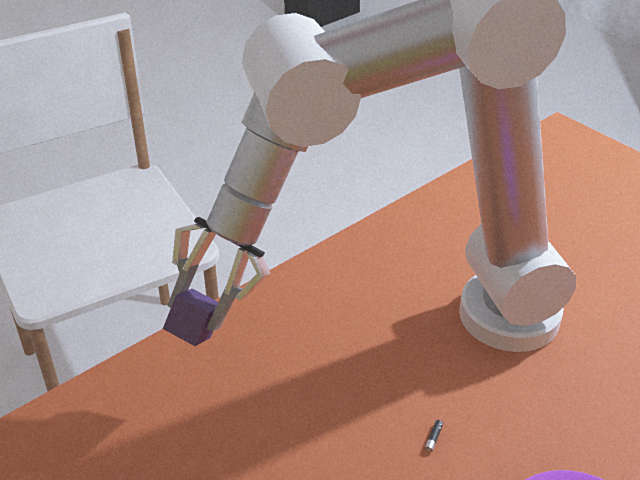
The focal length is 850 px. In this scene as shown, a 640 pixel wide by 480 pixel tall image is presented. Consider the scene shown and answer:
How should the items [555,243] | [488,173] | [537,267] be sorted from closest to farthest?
[488,173]
[537,267]
[555,243]

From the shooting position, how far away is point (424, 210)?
1.377m

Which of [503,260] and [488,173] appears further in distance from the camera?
[503,260]

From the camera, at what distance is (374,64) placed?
2.880 feet

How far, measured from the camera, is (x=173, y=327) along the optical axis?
0.995m

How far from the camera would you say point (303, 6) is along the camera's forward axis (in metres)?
3.623

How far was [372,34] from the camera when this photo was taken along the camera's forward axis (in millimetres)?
874

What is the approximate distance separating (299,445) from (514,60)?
0.510m

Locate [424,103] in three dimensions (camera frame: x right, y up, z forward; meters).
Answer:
(0.396, 0.518, 3.208)

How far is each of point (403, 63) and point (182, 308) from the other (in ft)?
1.241

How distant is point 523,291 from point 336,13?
286.6 cm

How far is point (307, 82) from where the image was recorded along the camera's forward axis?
2.888ft

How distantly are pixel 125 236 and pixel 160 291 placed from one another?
484 millimetres

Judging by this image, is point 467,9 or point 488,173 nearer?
point 467,9

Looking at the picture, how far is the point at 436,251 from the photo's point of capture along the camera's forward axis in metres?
1.298

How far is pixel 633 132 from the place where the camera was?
305.5 centimetres

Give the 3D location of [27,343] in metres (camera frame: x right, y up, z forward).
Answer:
(-0.755, -0.267, 2.183)
